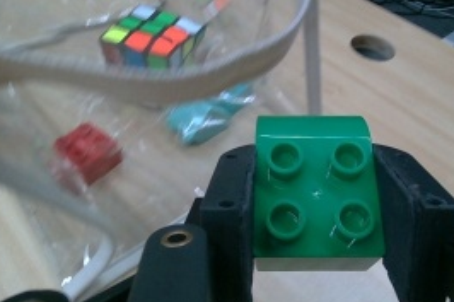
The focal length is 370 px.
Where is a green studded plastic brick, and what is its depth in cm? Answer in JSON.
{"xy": [318, 222], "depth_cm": 9.0}
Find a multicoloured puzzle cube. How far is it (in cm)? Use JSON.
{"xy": [152, 40], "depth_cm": 26.7}
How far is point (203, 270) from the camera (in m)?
0.059
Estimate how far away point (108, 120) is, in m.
0.290
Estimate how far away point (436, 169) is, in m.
0.302
